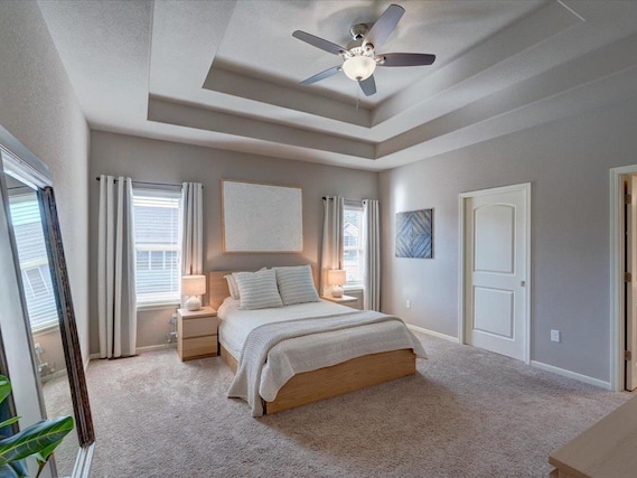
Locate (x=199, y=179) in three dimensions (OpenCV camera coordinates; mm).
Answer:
(-1537, -767, 4240)

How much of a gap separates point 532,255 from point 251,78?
3.56 metres

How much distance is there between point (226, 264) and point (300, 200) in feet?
4.63

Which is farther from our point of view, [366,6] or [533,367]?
[533,367]

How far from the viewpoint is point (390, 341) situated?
3126 mm

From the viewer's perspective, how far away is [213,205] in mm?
4308

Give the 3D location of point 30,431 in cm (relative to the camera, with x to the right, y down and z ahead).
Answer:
(-64, 43, 73)

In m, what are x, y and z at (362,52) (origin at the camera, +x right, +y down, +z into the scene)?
(0.32, -1.40, 2.47)

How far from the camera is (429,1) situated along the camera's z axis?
7.52 feet

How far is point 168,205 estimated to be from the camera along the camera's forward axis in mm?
4092

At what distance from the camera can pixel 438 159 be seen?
4.70 meters

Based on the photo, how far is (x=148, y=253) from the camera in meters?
3.98

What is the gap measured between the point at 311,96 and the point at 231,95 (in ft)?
3.01

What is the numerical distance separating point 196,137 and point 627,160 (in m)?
4.34

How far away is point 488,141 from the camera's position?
4.04 meters

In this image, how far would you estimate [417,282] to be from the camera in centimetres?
504

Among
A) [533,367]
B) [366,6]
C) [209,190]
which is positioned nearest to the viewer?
[366,6]

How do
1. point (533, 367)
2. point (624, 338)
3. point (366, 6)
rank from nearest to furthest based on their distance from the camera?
point (366, 6), point (624, 338), point (533, 367)

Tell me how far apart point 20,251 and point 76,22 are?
1.49m

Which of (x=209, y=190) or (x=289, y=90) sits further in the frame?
(x=209, y=190)

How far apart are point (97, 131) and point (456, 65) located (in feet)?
12.5

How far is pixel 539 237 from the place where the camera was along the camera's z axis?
3587mm

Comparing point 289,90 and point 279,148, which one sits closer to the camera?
point 289,90
